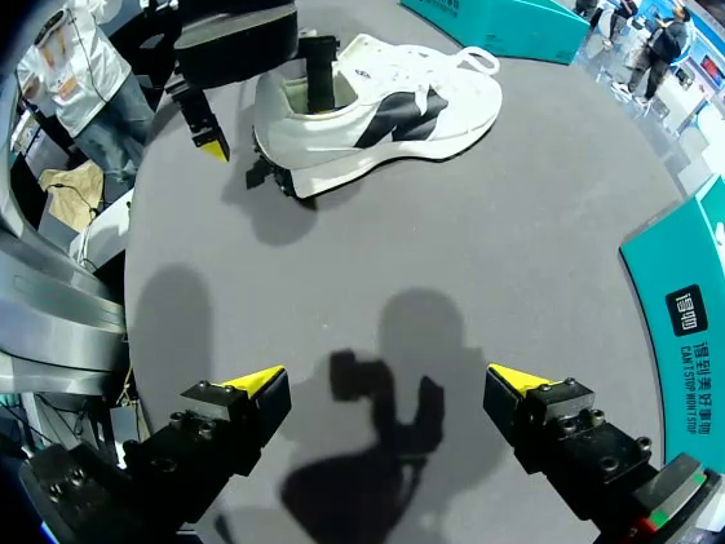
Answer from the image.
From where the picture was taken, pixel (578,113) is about 305 millimetres away.
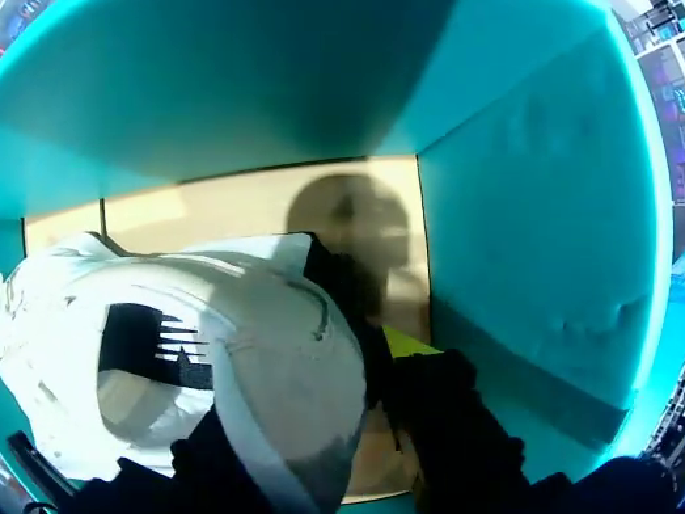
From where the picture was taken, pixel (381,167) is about 151 millimetres away.
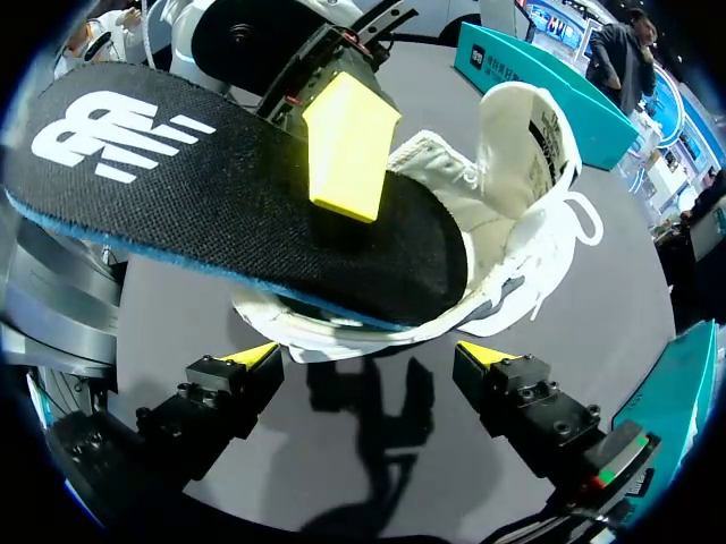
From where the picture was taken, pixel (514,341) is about 180 millimetres away.
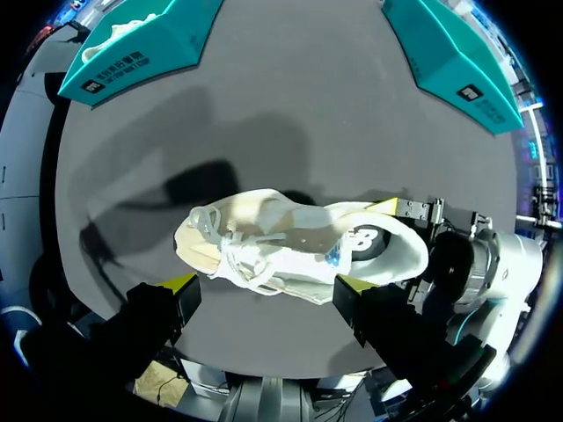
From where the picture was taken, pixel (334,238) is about 160 millimetres away.
